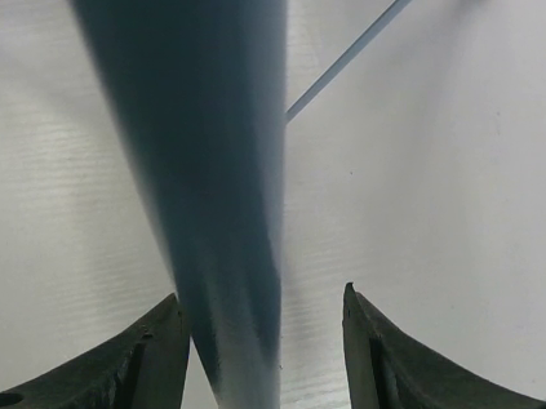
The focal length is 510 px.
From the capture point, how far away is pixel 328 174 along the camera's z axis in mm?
273

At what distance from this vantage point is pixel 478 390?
75mm

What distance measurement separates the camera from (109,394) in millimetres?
80

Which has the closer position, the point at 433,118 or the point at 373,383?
the point at 373,383

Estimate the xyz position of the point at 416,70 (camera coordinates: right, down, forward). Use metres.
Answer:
(0.079, -0.074, 0.282)

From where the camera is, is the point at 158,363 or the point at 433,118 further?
the point at 433,118

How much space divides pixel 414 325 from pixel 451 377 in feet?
0.628

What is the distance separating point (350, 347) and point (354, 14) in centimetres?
21.0

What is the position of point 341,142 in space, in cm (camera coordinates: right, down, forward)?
(3.7, -3.3, 27.6)

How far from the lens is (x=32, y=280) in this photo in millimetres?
260

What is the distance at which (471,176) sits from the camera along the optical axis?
27.6 centimetres

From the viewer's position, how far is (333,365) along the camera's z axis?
0.260 metres

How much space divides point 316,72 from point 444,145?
0.080m

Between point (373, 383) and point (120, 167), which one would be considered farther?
point (120, 167)

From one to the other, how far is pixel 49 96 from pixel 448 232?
0.738 ft

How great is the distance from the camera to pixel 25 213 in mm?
265

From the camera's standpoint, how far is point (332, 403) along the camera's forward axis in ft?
0.846
